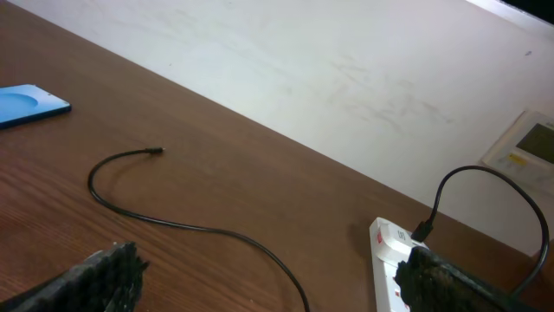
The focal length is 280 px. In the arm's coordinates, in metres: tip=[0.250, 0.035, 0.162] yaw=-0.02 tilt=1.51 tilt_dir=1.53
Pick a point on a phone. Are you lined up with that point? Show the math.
Phone: pixel (29, 104)
Where the gripper would land if lowered vertically: below the picture
Offset right in the picture ≈ -0.290 m
Offset up in the picture ≈ 0.286 m
Picture right, in the arm's axes = (cos(yaw), sin(yaw)) = (cos(-0.02), sin(-0.02)) = (1.000, -0.020)
Picture up, in the arm's axes = (-sin(yaw), cos(yaw)) = (0.020, 1.000)
Move = offset right × picture right + offset up × picture up = -0.290 × (1.000, -0.020) + 0.286 × (0.020, 1.000) = (-0.284, 0.292) m
Goal = tip + move = (0.250, 0.035) + (-0.284, 0.292) = (-0.034, 0.327) m
Distance to move = √((-0.284)² + 0.292²) = 0.407 m
Lined up (within 0.02 m)? 0.407 ≥ 0.02, so no
